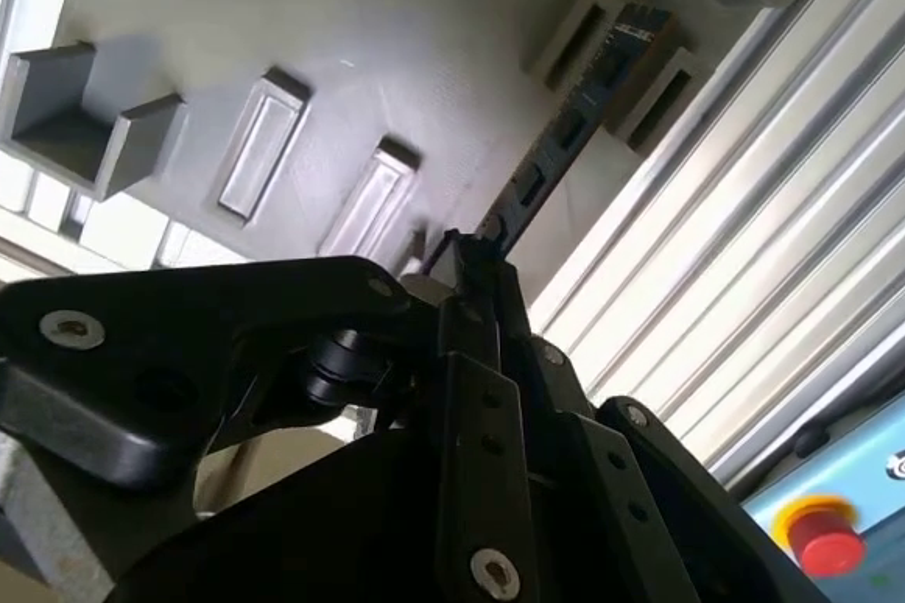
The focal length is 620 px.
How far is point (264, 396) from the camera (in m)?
0.098
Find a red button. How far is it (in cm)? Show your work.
Pixel: (827, 549)
Edges: (811, 513), (842, 574)
Size in pixels = √((842 − 811)² + (574 − 513)²) = 68 px
Real size ≈ 3.0 cm
Distance from the camera = focal length × real size ÷ size in pixels = 620 × 3.0 ÷ 68 = 27.4 cm
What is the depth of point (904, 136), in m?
0.237
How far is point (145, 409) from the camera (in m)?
0.068
